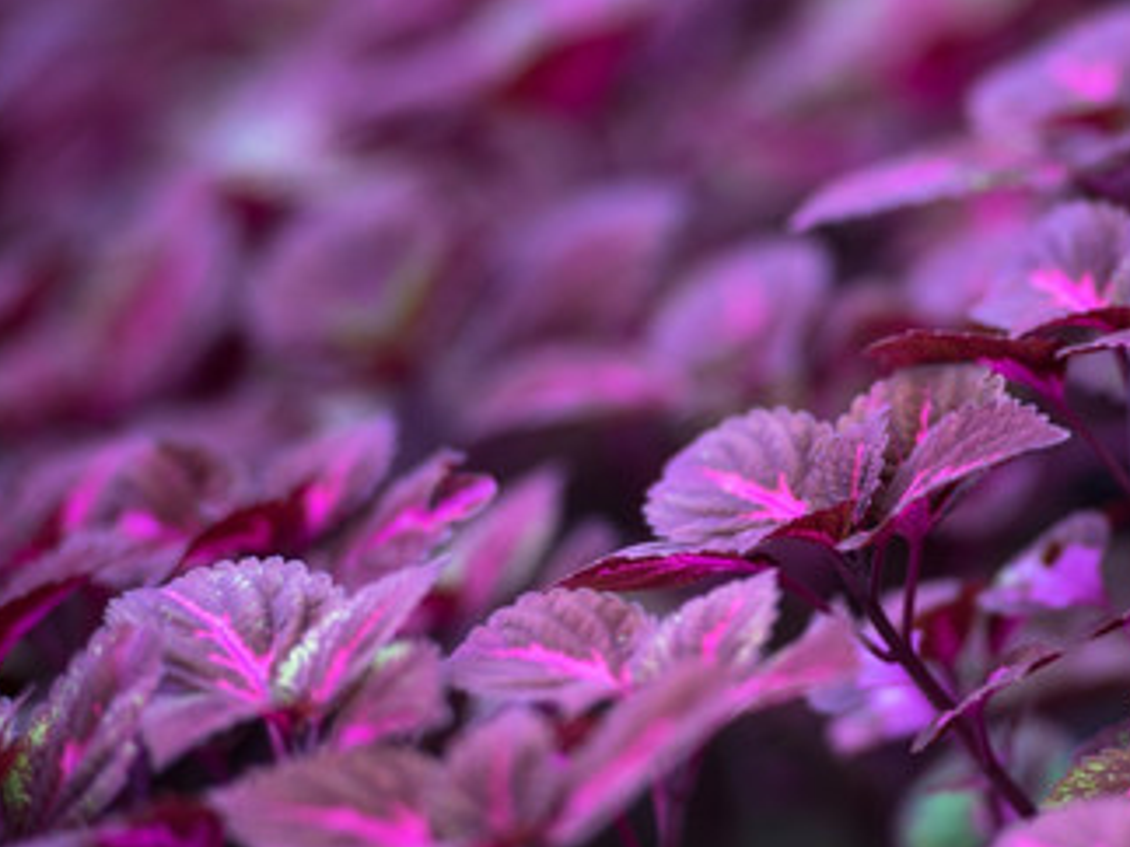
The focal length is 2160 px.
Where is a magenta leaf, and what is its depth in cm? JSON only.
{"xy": [260, 645], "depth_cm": 42.3}
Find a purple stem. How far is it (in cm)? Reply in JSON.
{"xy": [935, 691], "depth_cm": 43.7}
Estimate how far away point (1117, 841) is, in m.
0.37
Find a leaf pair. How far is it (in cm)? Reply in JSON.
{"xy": [823, 474], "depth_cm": 42.7}
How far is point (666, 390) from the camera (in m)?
0.60
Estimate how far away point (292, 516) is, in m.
0.48
